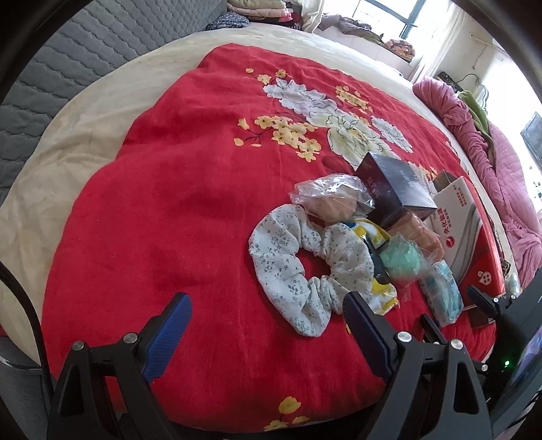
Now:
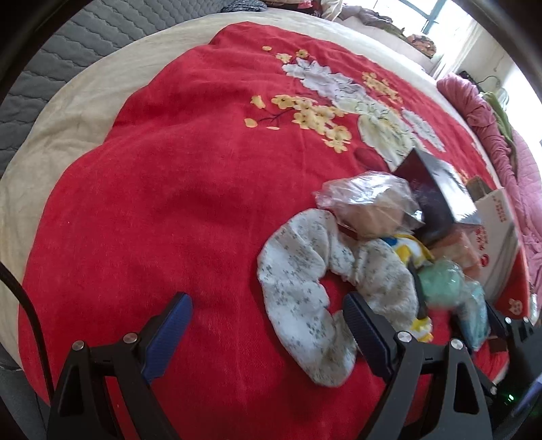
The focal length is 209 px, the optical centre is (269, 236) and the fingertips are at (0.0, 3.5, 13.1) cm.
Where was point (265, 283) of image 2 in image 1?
[254, 255]
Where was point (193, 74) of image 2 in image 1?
[190, 100]
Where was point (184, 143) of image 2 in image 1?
[189, 159]
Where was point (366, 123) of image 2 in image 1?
[335, 134]
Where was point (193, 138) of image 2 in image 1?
[195, 155]
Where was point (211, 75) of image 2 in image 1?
[204, 100]
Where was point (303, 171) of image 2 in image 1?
[280, 177]
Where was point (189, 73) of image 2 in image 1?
[186, 99]
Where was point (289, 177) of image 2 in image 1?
[269, 182]
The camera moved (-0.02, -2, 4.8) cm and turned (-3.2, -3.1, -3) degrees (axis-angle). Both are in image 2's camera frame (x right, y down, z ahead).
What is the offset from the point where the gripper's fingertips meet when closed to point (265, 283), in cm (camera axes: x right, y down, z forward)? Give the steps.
Same point in image 1: (254, 255)
Lens distortion: small
Corrected for the turn = (254, 255) rotated by (3.2, 3.1, 3) degrees = (265, 243)
Parallax in y = 243 - 283 = -40 px
Pixels from centre = 243 - 236 = 7 px
Depth = (focal length * move down - pixels from centre * move ahead) / parallax = (209 * (-2) - 7 * 4.8) / (-40) = (-418 - 33.6) / (-40) = -451.6 / (-40) = 11.3 cm
Right of the camera = (x - centre x) * depth / focal length = (265 - 269) * 11.3 / 209 = -0.2 cm
Down from the camera = (y - centre y) * depth / focal length = (283 - 236) * 11.3 / 209 = 2.5 cm
From the fingertips = (right, down, depth) - fingertips = (-0.2, 2.5, 11.3) - (0.0, 3.5, 13.1) = (-0.2, -1.0, -1.8) cm
Would closing now pinch that exact spot? maybe
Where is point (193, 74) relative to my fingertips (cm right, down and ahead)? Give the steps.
Same point in image 1: (190, 100)
Lens distortion: too large to triangulate
Estimated depth ~ 16.9 cm
Right of the camera ~ -8.4 cm
Down from the camera ~ -18.2 cm
From the fingertips = (right, down, depth) - fingertips = (-8.4, -18.2, 16.9) - (0.0, 3.5, 13.1) = (-8.4, -21.7, 3.8) cm
Would closing now pinch that exact spot? no
